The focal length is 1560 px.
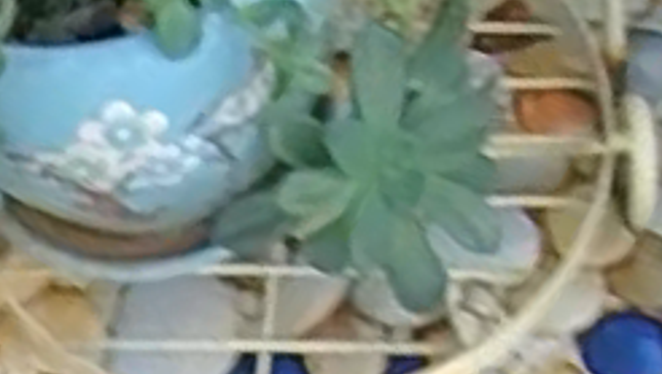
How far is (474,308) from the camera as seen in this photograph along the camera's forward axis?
0.561 meters

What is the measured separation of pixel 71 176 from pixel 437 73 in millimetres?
113

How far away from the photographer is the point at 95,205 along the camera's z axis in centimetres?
45.6

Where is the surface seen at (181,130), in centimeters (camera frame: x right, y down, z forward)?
(-4.0, -1.5, 42.4)

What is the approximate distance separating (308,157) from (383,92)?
0.096 ft

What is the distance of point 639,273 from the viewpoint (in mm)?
562

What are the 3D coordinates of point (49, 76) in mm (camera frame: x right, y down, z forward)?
(-74, -29, 414)

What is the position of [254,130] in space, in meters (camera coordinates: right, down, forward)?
(-0.022, -0.016, 0.444)

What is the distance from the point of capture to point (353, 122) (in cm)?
44.6

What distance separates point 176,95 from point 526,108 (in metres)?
0.220

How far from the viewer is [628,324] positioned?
55.4 centimetres

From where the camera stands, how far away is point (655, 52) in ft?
2.032

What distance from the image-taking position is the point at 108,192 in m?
0.445

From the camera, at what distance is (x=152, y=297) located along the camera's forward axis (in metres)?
0.582

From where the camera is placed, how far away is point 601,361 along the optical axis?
54.9cm
